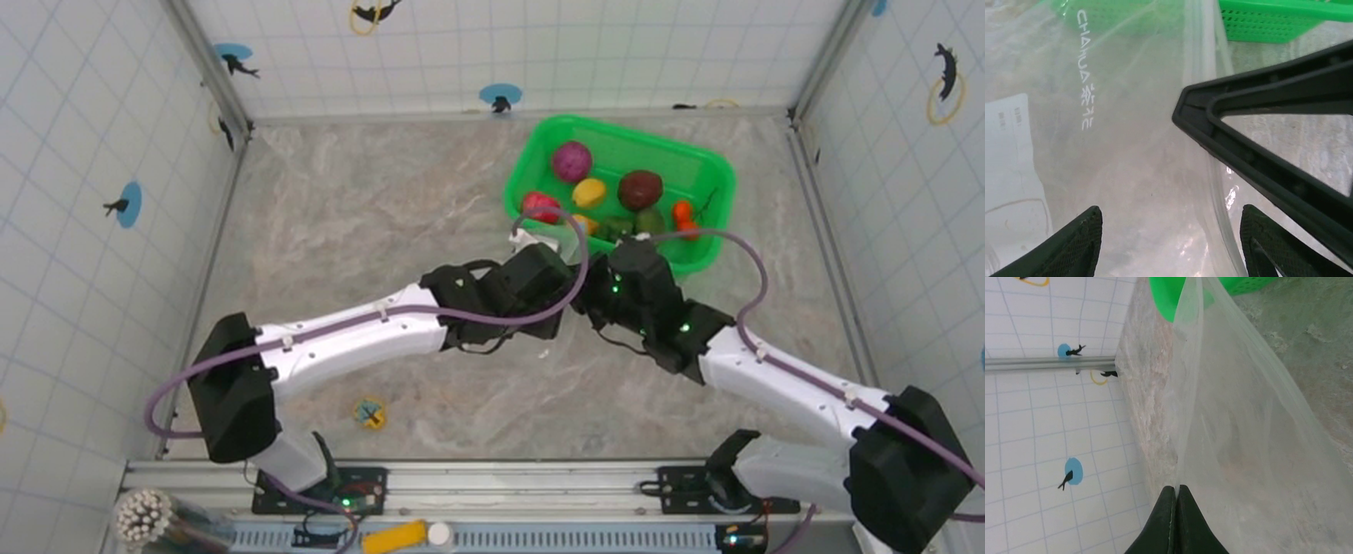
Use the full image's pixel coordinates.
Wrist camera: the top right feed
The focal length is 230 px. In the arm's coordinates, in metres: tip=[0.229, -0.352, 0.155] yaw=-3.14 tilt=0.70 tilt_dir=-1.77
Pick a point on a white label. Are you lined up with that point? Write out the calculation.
White label: pixel (1008, 156)
Going straight down, the gripper lands at: (1148, 199)
Offset right in the picture ≈ -0.144 m
Offset up in the picture ≈ 0.043 m
Picture right, in the arm's axes = (cos(yaw), sin(yaw)) = (cos(-3.14), sin(-3.14)) = (-1.000, -0.002)
Picture up, in the arm's axes = (-sin(yaw), cos(yaw)) = (0.002, -1.000)
Move = offset right · picture right + offset up · picture up = -0.144 · (-1.000, -0.002) + 0.043 · (0.002, -1.000) = (0.144, -0.043) m
Target = tip + move = (0.229, -0.352) + (0.144, -0.043) = (0.373, -0.395) m
Length of the move = √(0.144² + (-0.043)²) = 0.150 m
Lined up (within 0.02 m)? 0.150 ≥ 0.02, so no
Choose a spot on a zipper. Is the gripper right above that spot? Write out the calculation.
Zipper: pixel (1206, 69)
Going straight down, the gripper lands at: (1148, 199)
Offset right in the picture ≈ 0.069 m
Offset up in the picture ≈ 0.151 m
Picture right, in the arm's axes = (cos(yaw), sin(yaw)) = (cos(-3.14), sin(-3.14)) = (-1.000, -0.002)
Picture up, in the arm's axes = (-sin(yaw), cos(yaw)) = (0.002, -1.000)
Move = offset right · picture right + offset up · picture up = 0.069 · (-1.000, -0.002) + 0.151 · (0.002, -1.000) = (-0.069, -0.151) m
Target = tip + move = (0.229, -0.352) + (-0.069, -0.151) = (0.160, -0.503) m
Length of the move = √((-0.069)² + (-0.151)²) = 0.166 m
Lined up (within 0.02 m)? 0.166 ≥ 0.02, so no
